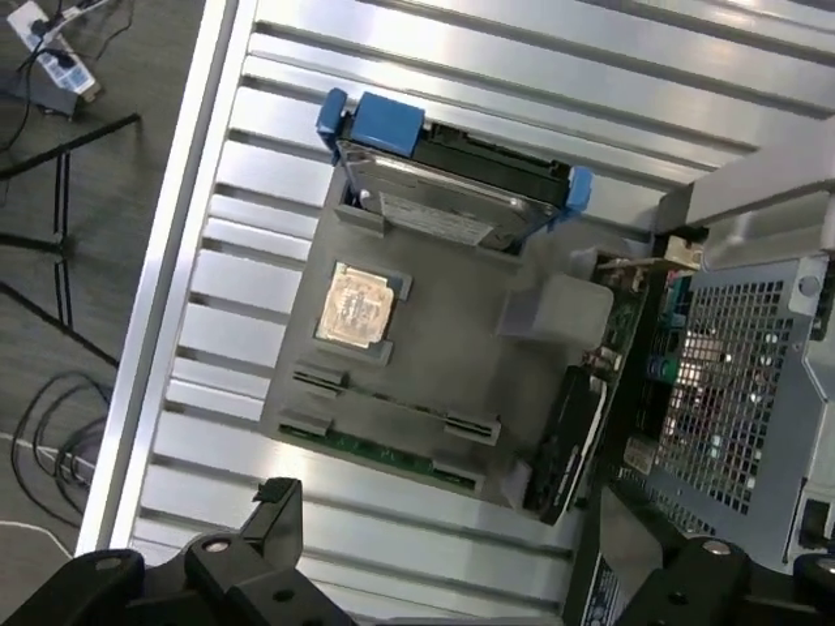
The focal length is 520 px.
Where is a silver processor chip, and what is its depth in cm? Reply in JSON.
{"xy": [360, 296], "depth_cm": 34.6}
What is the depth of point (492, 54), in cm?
36.8
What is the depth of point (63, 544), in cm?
122.6
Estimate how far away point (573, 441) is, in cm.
29.1
